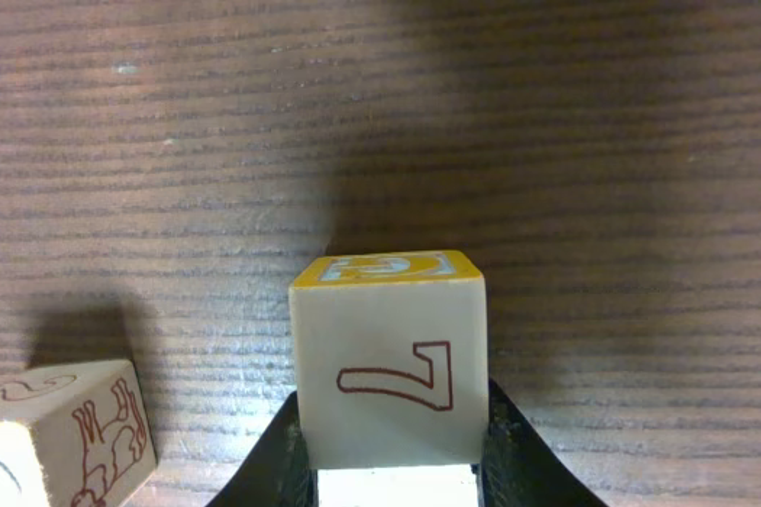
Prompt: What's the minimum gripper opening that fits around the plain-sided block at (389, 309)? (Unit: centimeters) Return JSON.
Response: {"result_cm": 3.2}

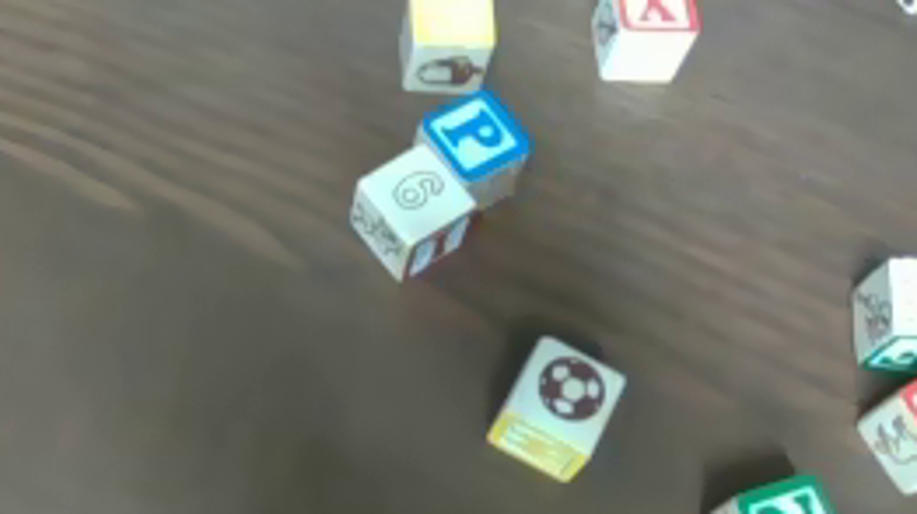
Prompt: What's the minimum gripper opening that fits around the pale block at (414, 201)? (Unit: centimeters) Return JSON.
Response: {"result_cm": 3.9}

